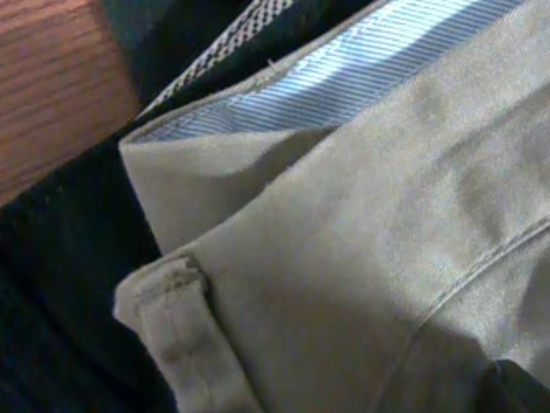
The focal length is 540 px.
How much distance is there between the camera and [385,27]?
9.9 centimetres

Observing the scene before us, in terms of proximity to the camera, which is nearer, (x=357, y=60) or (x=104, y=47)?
(x=357, y=60)

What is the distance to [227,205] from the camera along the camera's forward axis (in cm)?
10.0

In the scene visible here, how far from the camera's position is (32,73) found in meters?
0.130

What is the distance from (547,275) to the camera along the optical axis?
0.309 feet

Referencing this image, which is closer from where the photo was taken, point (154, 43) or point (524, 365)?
point (524, 365)

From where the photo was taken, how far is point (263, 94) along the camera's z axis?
3.93 inches

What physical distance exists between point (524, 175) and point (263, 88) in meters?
0.052

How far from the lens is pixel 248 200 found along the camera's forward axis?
0.100 meters

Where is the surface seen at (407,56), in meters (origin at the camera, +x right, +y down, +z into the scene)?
(0.026, -0.029, 0.101)

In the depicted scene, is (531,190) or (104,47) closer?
(531,190)

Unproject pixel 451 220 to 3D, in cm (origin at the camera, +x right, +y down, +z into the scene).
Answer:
(3.3, 0.3, 9.6)

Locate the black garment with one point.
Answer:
(17, 326)

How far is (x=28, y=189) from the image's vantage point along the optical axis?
127 mm

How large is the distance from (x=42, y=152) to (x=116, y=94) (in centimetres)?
2.1

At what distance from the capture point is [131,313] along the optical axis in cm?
8.6

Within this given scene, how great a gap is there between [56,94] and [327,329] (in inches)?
3.31
